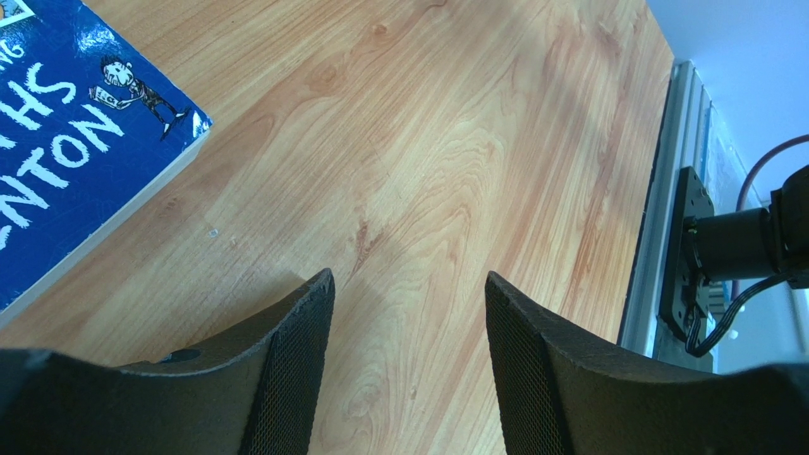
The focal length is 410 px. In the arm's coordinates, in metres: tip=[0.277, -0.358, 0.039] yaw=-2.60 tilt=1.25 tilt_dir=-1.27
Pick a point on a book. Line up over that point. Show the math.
Book: pixel (105, 128)
Going straight down, the gripper lands at: (365, 293)
Error right in the image ≈ -0.096 m
Error up in the image ≈ 0.026 m
Image right, in the arm's axes = (cos(yaw), sin(yaw)) = (cos(-2.60), sin(-2.60)) = (-0.857, -0.516)
Image up, in the arm's axes = (-sin(yaw), cos(yaw)) = (0.516, -0.857)
Move = error right * image right + error up * image up = -0.096 * (-0.857, -0.516) + 0.026 * (0.516, -0.857) = (0.096, 0.027) m
New position = tip + move = (0.277, -0.358) + (0.096, 0.027) = (0.373, -0.331) m
Distance to move = sqrt(0.096^2 + 0.027^2) = 0.100 m
Already lined up (within 0.02 m)? 0.100 >= 0.02, so no
